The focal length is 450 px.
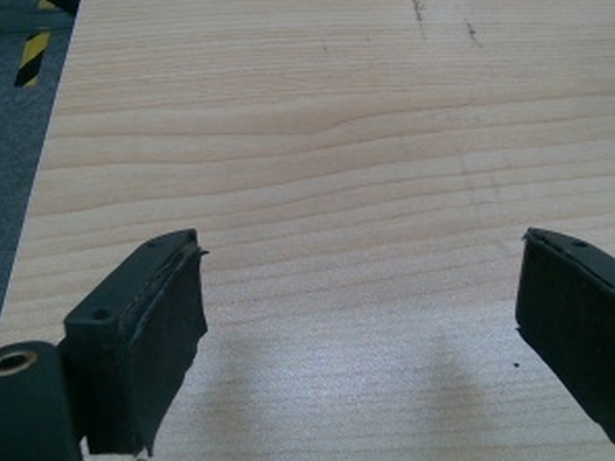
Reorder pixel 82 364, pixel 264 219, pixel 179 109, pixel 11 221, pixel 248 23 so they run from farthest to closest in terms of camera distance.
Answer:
pixel 11 221, pixel 248 23, pixel 179 109, pixel 264 219, pixel 82 364

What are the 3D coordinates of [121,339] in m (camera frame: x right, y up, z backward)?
(-0.027, -0.016, -0.065)

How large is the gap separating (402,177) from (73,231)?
0.113 meters

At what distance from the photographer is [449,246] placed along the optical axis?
0.145 meters

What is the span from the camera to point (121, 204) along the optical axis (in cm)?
15.5

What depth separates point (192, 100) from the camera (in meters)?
0.178

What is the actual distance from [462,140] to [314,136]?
0.179 feet

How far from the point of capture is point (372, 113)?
6.82 inches

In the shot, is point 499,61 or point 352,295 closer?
point 352,295

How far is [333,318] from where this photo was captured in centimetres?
13.4

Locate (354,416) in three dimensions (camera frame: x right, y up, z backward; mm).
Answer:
(13, -50, -120)

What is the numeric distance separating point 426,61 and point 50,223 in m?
0.156

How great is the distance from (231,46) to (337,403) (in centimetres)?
15.0

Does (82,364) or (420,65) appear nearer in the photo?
(82,364)

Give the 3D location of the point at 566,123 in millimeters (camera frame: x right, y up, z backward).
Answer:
(98, 41, -169)

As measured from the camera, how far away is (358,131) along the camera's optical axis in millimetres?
169

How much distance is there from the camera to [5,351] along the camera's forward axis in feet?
0.210

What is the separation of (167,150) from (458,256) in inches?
4.28

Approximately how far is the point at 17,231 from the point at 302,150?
97.5 cm

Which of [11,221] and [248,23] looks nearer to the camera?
[248,23]

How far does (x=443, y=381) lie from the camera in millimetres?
124

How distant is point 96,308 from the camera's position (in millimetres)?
67

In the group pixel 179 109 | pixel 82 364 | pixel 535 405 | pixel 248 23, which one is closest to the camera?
pixel 82 364
